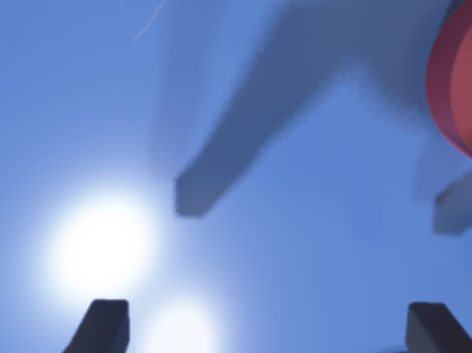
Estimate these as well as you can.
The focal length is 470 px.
the spot at (226, 165) left-right offset from the jaws (cm)	left by 1.1
gripper-frame up/down to the spot at (334, 98) (cm)	up by 5.3
the spot at (334, 98) L/R of the fingertips	right
Cam-frame TCP up/down to face the spot at (226, 165)	up
